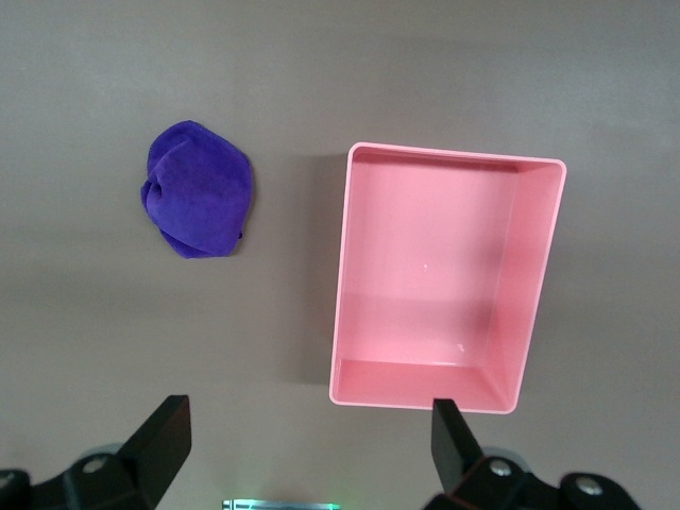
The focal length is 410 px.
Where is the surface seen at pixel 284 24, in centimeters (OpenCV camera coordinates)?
(-7.2, -28.4, 50.1)

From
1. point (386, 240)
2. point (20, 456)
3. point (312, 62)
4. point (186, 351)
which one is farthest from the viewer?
point (20, 456)

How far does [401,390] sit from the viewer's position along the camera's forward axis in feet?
1.808

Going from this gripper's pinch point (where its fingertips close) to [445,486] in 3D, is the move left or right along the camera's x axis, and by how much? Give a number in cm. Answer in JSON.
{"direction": "right", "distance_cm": 4.3}

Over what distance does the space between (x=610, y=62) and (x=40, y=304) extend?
0.840m

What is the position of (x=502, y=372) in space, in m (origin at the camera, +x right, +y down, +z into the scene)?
(0.220, 0.160, 0.565)

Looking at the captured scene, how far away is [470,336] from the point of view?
60.9 centimetres

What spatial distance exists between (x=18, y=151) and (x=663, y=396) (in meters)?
1.002

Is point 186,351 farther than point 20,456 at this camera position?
No

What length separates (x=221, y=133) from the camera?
533 mm

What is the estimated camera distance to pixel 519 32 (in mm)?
506

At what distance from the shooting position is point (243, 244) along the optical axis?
571mm

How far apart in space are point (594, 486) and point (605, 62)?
0.585 meters

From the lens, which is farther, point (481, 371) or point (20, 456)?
point (20, 456)

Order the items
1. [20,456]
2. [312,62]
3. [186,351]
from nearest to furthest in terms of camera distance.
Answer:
[312,62], [186,351], [20,456]

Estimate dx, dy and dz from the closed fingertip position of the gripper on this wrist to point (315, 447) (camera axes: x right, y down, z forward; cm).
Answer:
(-3.4, 24.7, 49.3)

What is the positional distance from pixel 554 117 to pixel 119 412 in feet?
2.502

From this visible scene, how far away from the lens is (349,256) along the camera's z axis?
1.888 feet

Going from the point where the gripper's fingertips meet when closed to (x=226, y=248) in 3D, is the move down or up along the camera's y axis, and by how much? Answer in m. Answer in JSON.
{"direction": "up", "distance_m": 0.071}

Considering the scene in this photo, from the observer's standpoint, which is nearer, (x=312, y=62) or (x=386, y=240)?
(x=312, y=62)

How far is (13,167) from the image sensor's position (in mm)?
539

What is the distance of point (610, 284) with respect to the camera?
59.1 centimetres

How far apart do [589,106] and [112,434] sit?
84.4 centimetres

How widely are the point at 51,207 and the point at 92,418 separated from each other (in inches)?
13.03

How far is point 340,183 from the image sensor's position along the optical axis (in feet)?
1.806

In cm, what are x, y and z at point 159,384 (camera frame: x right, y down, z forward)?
(-27.9, 19.5, 62.4)

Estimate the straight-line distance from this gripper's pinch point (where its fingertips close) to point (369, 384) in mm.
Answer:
415
